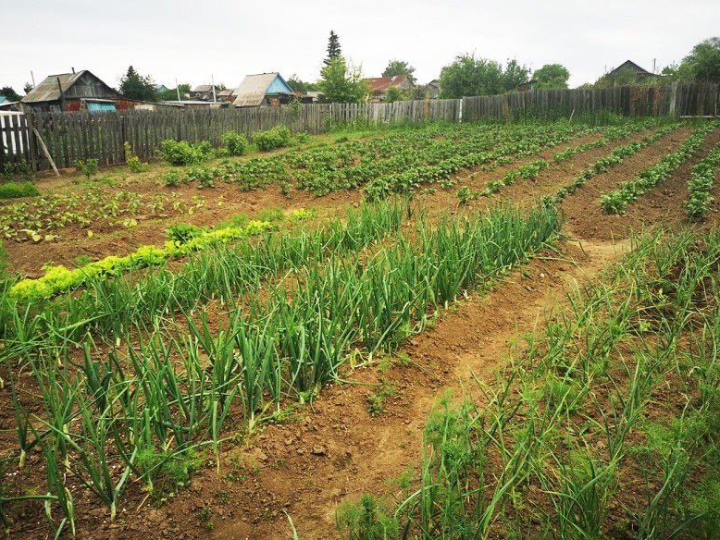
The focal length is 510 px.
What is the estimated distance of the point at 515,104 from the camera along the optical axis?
2642 centimetres

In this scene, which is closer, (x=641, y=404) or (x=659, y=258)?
(x=641, y=404)

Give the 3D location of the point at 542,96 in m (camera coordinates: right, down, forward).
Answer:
(9.25, -8.79, 25.72)

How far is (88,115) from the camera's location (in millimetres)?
13714

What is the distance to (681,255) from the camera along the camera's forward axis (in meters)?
4.97

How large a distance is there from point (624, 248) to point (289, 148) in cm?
1464

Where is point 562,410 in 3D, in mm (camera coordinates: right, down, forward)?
(1145, 794, 2877)

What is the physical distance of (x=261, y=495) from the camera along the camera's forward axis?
2.40 m

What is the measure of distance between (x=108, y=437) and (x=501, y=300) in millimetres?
3224

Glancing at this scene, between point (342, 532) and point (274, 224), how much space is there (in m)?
5.09

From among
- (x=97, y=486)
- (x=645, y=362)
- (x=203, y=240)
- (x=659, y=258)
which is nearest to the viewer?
(x=97, y=486)

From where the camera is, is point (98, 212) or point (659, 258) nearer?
point (659, 258)

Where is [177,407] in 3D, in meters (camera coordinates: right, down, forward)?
(-1.07, 0.81, 2.97)

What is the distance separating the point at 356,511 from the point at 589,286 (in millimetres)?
3501

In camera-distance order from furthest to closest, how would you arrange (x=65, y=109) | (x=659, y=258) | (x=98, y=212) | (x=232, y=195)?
(x=65, y=109) → (x=232, y=195) → (x=98, y=212) → (x=659, y=258)

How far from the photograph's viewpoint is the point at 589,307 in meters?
3.49

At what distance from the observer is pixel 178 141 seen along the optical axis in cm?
1651

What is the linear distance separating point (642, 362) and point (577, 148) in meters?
12.2

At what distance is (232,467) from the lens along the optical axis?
2.51 m

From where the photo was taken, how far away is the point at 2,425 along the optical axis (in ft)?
9.41

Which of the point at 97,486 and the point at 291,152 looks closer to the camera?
the point at 97,486

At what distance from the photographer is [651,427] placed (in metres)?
2.40

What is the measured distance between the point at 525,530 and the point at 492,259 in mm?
2991
